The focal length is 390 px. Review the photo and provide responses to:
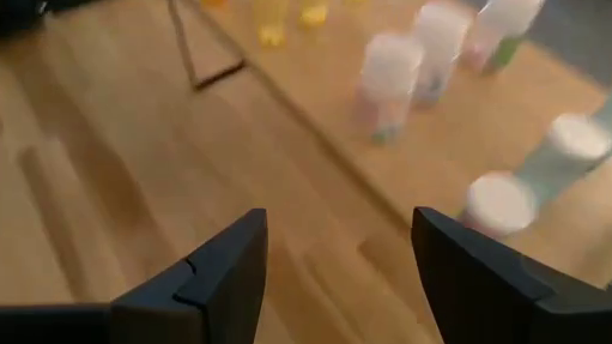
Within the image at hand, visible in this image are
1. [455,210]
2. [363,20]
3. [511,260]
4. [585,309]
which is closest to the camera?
[585,309]

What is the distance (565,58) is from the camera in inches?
70.79

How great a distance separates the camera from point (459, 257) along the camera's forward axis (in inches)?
3.14

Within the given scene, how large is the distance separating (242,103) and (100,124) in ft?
0.525

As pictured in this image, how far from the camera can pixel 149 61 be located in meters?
0.490

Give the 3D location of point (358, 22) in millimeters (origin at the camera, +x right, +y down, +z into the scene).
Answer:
(44, -124, 315)

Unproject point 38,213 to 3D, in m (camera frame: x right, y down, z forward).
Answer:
(-0.255, 0.040, 0.372)

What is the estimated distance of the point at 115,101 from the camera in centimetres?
45.3

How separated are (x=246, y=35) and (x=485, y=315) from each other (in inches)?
11.00

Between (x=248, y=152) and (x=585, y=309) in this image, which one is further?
(x=248, y=152)

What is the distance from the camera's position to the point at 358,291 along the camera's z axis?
0.343 metres

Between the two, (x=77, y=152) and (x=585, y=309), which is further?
(x=77, y=152)

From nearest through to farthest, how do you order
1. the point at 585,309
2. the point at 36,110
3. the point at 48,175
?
1. the point at 585,309
2. the point at 48,175
3. the point at 36,110

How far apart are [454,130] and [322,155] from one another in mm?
184

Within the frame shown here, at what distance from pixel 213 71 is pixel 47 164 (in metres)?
0.210

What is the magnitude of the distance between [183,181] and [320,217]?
5.65 inches

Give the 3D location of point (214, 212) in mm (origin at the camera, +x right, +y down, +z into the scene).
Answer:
(-88, 39, 379)

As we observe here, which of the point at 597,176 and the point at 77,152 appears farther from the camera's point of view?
the point at 77,152

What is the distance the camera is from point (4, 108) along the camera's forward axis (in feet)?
1.447

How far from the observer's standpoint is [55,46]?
500 millimetres

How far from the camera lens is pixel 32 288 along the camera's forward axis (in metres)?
0.334

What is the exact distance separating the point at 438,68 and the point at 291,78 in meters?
0.101

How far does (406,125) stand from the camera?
0.257 meters
